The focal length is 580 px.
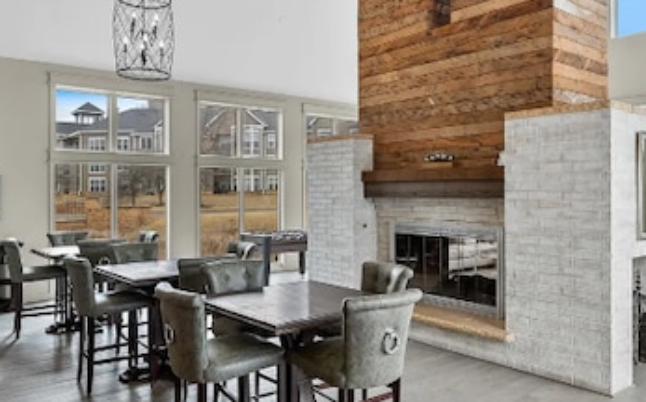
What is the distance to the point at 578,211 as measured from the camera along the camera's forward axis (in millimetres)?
4317

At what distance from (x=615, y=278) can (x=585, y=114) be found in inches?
47.4

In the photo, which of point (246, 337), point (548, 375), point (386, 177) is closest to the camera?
point (246, 337)

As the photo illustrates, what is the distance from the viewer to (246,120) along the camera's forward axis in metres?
9.99

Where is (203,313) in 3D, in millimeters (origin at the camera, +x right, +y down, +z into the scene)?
(-577, 544, 2787)

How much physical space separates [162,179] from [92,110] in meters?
1.44

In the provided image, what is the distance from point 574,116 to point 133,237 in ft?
21.7

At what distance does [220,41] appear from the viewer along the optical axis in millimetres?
8319

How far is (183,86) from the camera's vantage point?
892cm

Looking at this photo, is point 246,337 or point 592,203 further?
point 592,203

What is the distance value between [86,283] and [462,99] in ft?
11.7

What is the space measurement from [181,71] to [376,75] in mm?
3701

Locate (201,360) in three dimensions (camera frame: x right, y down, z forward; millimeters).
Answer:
(-585, 767, 2780)

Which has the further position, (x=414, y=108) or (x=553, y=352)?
(x=414, y=108)

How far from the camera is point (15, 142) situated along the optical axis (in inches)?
293

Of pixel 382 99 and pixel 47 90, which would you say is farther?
pixel 47 90

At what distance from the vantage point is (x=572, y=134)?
14.2 feet

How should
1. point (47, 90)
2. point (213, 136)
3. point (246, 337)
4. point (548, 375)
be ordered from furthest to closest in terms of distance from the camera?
point (213, 136) → point (47, 90) → point (548, 375) → point (246, 337)

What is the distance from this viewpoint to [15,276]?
5.79m

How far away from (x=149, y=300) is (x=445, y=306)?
2.77 m

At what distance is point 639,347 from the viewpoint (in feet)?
16.2

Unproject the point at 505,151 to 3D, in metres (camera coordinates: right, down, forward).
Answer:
(1.51, -0.41, 4.81)

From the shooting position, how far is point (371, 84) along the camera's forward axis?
6.30 meters
